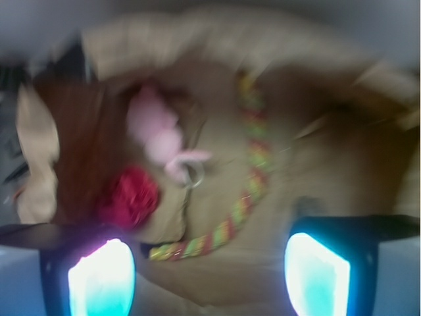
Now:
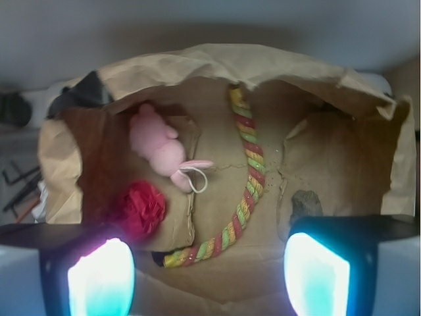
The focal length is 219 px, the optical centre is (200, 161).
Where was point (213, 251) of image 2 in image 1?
[203, 249]
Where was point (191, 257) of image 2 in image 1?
[178, 252]
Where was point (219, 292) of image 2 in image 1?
[203, 294]
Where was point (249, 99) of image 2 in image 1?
[264, 87]
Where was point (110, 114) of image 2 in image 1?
[110, 91]
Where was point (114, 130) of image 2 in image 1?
[112, 109]
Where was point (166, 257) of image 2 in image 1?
[152, 249]
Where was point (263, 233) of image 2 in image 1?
[260, 236]
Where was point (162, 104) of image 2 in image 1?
[166, 86]
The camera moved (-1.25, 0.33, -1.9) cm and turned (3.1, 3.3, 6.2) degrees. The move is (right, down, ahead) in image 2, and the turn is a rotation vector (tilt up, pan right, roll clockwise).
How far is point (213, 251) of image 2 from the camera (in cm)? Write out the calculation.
Same point in image 1: (203, 249)
Lens distortion: small
Without the rotation = (203, 249) rotated by (-3.1, -3.3, -6.2) degrees = (201, 263)
Shift in x = 201 - 213 = -12 px
Pixels from centre = 201 - 200 = 1 px
Depth = (focal length × move right - pixels from centre × move ahead) / shift = (219 × (-1.25) - 1 × (-1.9)) / (-12) = (-273.75 - (-1.9)) / (-12) = -271.85 / (-12) = 22.7 cm
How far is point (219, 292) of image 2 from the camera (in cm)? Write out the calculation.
Same point in image 1: (203, 294)
Lens distortion: too large to triangulate
Estimated depth ≈ 19.7 cm
